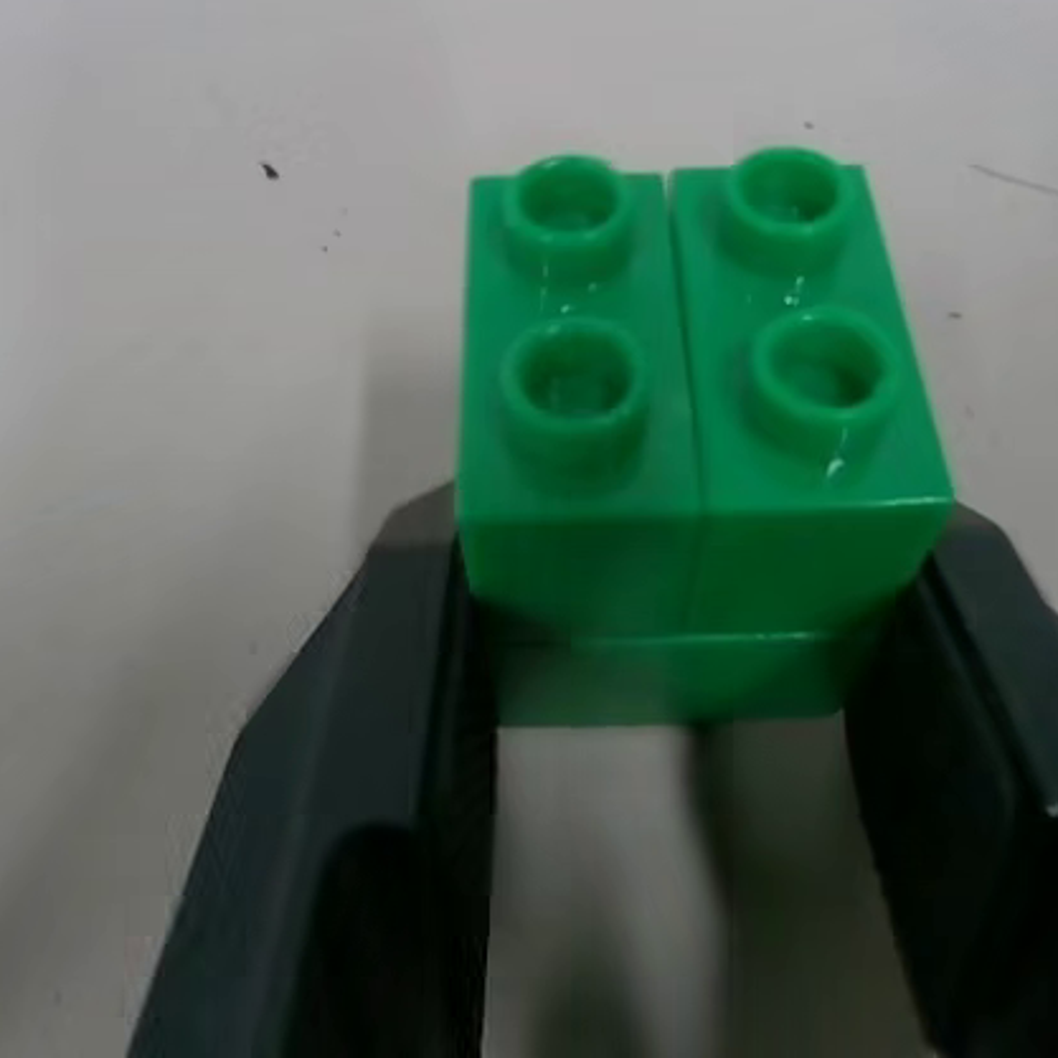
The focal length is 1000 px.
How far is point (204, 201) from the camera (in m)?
0.14
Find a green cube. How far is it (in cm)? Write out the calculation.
Pixel: (709, 424)
Endpoints: (458, 444), (937, 428)
Size in the image = sqrt((937 - 458)^2 + (444 - 428)^2) = 479 px
Actual size ≈ 3.3 cm
Depth = focal length * actual size / size in the image = 1000 * 3.3 / 479 = 6.9 cm
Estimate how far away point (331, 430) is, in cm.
11.5
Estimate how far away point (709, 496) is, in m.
0.07
